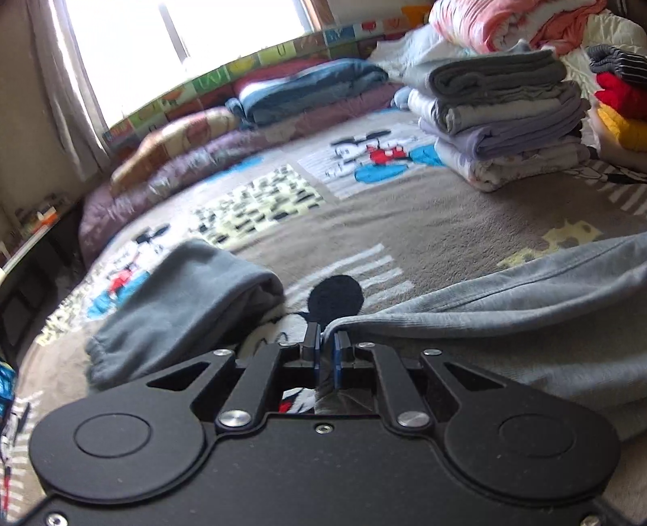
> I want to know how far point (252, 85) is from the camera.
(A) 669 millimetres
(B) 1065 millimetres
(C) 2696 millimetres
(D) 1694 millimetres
(B)
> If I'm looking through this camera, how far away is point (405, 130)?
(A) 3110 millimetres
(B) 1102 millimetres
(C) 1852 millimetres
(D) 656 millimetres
(D)
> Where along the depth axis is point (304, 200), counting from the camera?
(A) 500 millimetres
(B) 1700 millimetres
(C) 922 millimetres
(A)
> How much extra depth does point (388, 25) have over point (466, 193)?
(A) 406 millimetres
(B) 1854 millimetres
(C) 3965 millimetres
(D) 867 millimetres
(D)
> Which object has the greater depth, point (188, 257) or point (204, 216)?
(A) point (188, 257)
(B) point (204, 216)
(B)
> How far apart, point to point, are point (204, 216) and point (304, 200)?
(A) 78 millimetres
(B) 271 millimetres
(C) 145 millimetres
(B)
